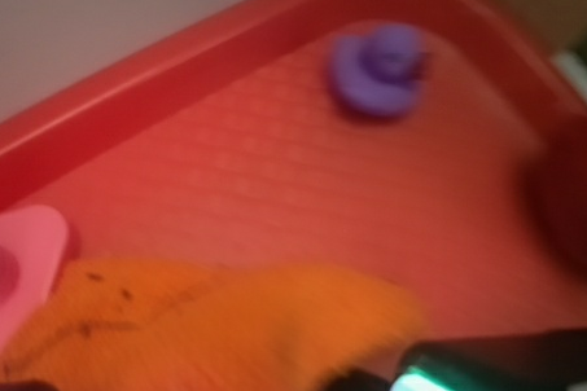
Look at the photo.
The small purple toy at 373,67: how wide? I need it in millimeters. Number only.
31

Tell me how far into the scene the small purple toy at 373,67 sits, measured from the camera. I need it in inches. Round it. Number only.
6

